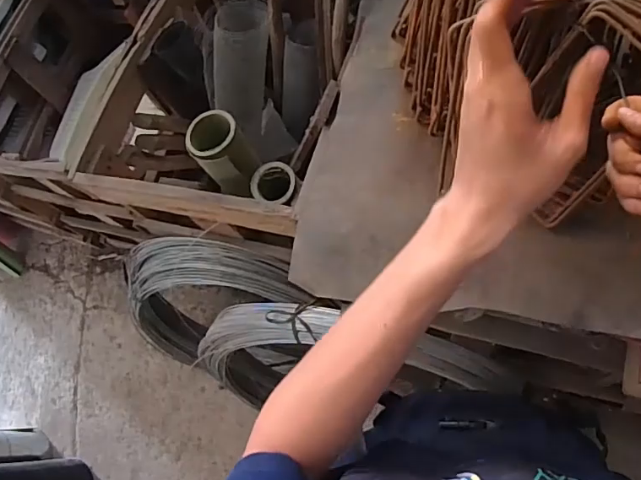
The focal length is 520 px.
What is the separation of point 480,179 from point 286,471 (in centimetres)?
22.3

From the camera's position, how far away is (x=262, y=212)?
30.53 inches

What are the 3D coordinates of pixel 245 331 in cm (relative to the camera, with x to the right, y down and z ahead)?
(-14.5, 16.6, 96.6)

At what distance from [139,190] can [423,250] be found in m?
0.662

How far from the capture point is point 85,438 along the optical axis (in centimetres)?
160.9

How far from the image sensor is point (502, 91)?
0.256 meters

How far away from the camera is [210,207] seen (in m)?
0.812

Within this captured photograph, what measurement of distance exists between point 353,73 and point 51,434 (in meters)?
1.736

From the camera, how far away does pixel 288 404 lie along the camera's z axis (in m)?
0.337

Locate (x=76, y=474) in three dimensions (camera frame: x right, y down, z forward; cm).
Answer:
(-84.4, 69.6, 143.2)

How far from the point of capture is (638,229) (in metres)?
0.441

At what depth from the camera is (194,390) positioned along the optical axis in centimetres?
157.8

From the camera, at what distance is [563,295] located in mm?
431

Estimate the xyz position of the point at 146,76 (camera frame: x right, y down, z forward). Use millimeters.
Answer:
(-379, -340, 1008)

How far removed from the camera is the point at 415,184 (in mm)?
498
